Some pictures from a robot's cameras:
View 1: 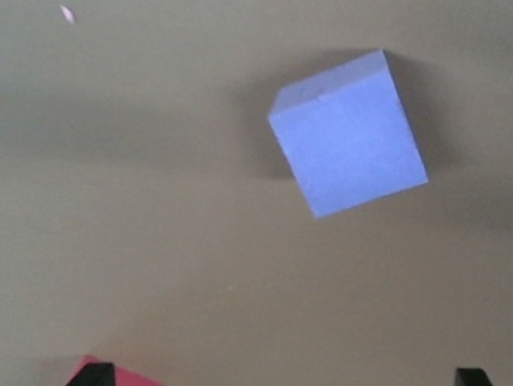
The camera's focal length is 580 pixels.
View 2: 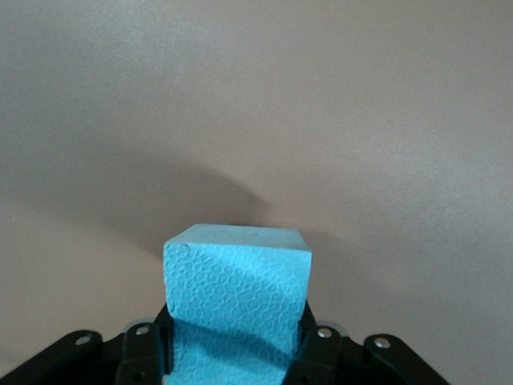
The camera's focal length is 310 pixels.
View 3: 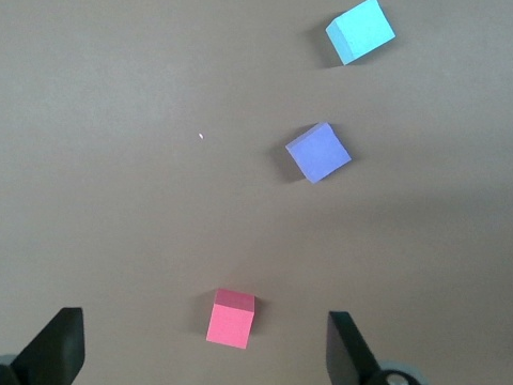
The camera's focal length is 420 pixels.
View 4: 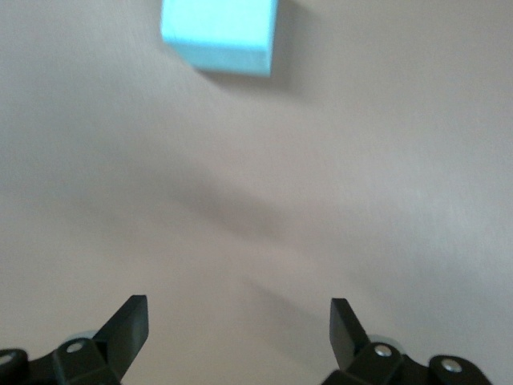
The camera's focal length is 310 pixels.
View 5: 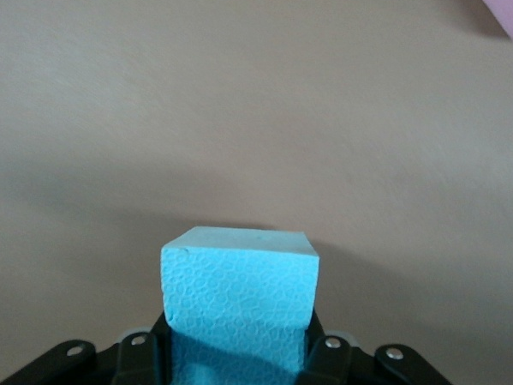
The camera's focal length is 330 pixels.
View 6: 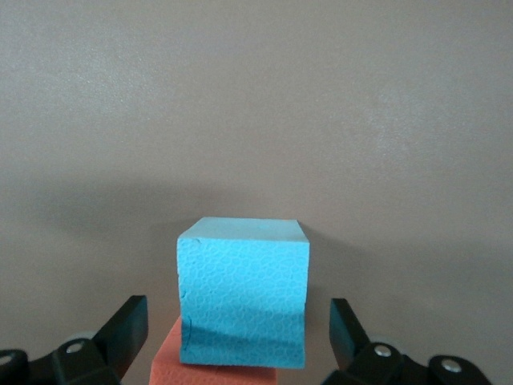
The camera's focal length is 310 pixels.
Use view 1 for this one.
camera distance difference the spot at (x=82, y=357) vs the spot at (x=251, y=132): 92mm
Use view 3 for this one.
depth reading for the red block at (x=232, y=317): 618mm
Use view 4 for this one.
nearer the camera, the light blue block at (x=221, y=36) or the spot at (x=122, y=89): the light blue block at (x=221, y=36)
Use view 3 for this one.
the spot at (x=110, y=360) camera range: 687mm
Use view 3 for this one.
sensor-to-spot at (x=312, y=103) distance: 616mm
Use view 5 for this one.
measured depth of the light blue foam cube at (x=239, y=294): 120mm
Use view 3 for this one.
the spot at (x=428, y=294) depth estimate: 674mm
